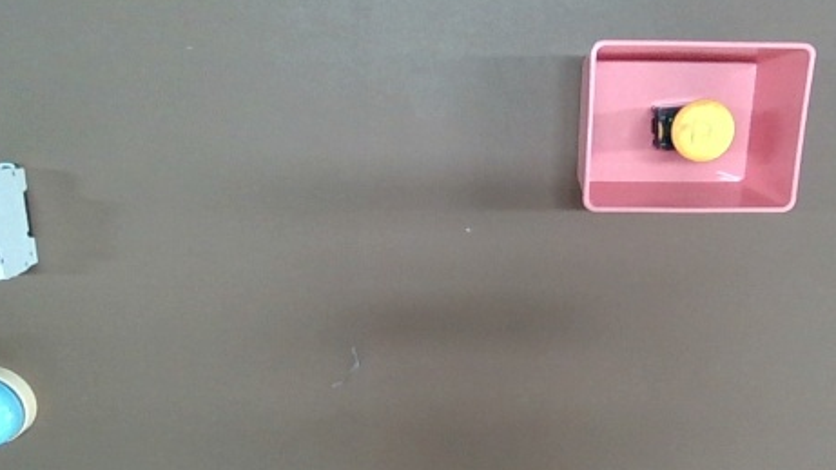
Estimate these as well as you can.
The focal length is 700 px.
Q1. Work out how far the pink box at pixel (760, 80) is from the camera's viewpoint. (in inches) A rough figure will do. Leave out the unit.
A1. 20

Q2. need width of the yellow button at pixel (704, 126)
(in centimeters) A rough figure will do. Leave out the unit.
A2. 4

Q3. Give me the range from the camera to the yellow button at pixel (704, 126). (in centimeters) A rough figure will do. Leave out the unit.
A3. 45

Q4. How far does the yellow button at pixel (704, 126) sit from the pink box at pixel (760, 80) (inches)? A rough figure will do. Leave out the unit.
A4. 4

